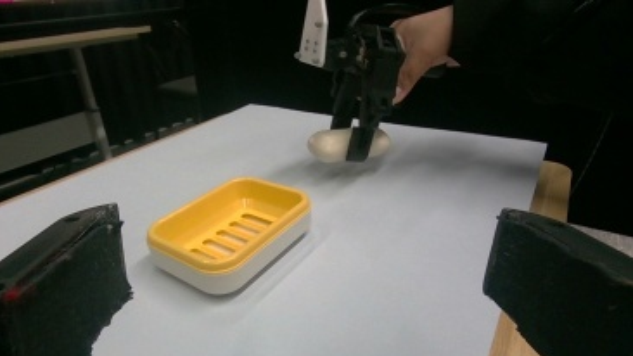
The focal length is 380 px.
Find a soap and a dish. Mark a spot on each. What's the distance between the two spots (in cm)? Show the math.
Soap: pixel (327, 146), depth ~ 41.0 cm
Dish: pixel (232, 227), depth ~ 34.6 cm
Gap across the image ~ 13.0 cm
Depth gap = 41.0 - 34.6 = 6.4 cm
Straight-line distance = sqrt(gap across the image**2 + depth gap**2) = sqrt(13.0**2 + 6.4**2) = 14.5 cm
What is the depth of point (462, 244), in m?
0.319
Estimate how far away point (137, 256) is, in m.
0.333
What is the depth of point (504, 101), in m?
0.636
